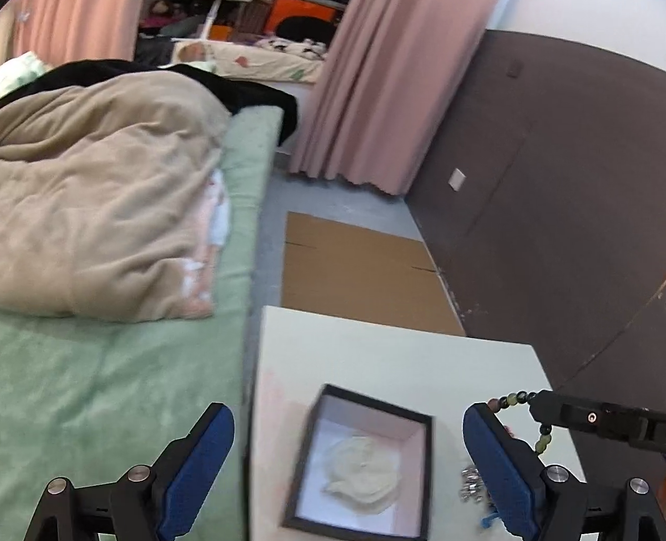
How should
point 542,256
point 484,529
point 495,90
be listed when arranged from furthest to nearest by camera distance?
1. point 495,90
2. point 542,256
3. point 484,529

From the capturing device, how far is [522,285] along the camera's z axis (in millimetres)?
924

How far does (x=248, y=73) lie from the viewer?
1.389 m

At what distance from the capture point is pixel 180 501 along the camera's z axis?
0.062m

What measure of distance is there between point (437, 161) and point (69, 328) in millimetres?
1712

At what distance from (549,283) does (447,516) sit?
0.818m

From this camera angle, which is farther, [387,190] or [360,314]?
[387,190]

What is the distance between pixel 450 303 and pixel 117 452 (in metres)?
1.272

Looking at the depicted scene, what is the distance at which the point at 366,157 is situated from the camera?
5.458ft

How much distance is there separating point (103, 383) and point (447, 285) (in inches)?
51.84

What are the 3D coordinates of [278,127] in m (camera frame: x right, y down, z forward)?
(-0.184, -0.483, 1.003)

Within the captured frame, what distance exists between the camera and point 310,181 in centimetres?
174.5

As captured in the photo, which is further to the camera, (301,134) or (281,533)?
(301,134)

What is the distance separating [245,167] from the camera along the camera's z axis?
67.5 cm

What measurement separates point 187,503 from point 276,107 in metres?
1.302

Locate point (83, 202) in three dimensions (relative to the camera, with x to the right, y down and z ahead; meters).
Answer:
(-0.319, -0.101, 0.321)

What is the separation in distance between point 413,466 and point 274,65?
1721mm

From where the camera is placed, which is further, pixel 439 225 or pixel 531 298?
pixel 439 225

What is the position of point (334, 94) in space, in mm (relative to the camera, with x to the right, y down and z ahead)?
(-2, -850, 1399)

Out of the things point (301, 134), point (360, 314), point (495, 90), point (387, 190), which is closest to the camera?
point (360, 314)

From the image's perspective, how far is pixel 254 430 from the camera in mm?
259

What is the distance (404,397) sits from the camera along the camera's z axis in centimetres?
33.6

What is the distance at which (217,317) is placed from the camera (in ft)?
1.148
